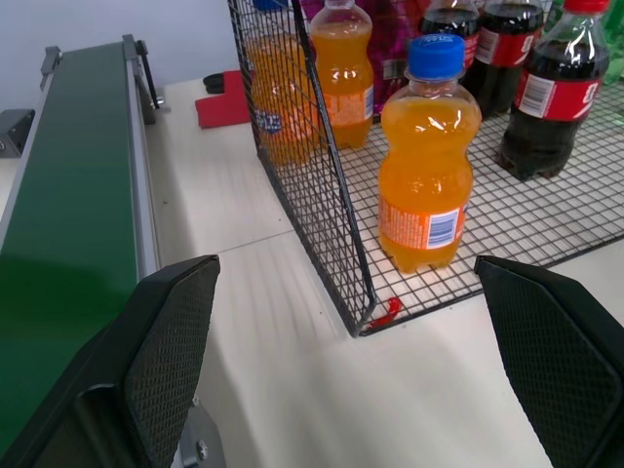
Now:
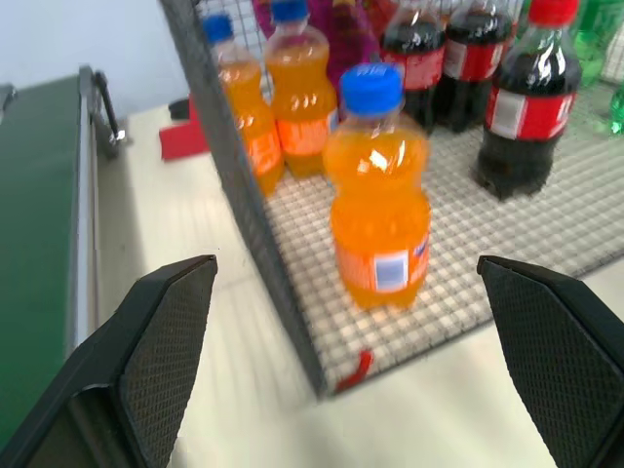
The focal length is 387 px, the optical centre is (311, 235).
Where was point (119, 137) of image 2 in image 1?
[160, 102]
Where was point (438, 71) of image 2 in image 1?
[471, 56]
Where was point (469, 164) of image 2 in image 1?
[492, 146]
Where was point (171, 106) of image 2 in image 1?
[205, 80]
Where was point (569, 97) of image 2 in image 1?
[595, 83]
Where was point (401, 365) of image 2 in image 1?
[428, 311]
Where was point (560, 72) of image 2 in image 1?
[590, 57]
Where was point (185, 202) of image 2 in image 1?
[223, 165]
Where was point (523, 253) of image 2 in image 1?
[540, 226]
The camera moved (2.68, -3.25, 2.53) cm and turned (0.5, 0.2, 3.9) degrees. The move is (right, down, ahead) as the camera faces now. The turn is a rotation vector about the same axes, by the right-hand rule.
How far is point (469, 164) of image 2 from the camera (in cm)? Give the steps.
Match in image 1: (492, 146)
Lens distortion: small
Without the rotation = (492, 146) rotated by (-0.5, -0.2, -3.9) degrees = (484, 138)
Shift in y = 138 - 164 = -26 px
Pixels from centre = 138 - 235 = -97 px
Depth = (focal length × move down - pixels from centre × move ahead) / shift = (387 × (-3.25) - (-97) × 2.53) / (-26) = (-1257.75 - (-245.41)) / (-26) = -1012.34 / (-26) = 38.9 cm
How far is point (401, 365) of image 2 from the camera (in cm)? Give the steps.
Match in image 1: (428, 311)
Lens distortion: small
Without the rotation = (428, 311) rotated by (-0.5, -0.2, -3.9) degrees = (432, 306)
Shift in y = 306 - 365 = -59 px
Pixels from centre = 306 - 235 = 71 px
Depth = (focal length × move down - pixels from centre × move ahead) / shift = (387 × (-3.25) - 71 × 2.53) / (-59) = (-1257.75 - 179.63) / (-59) = -1437.38 / (-59) = 24.4 cm
